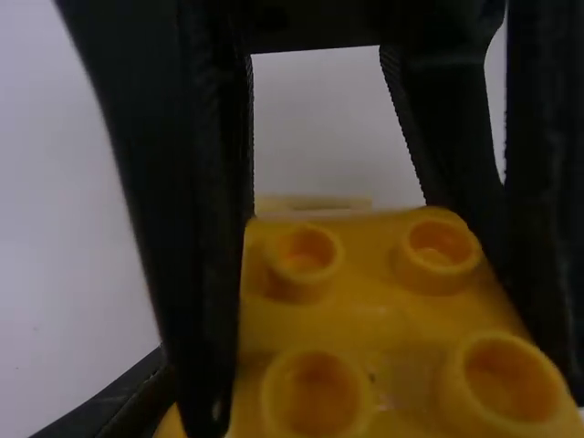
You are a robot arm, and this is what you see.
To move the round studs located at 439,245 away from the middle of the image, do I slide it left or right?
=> Right
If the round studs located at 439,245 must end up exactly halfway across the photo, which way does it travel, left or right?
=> Left
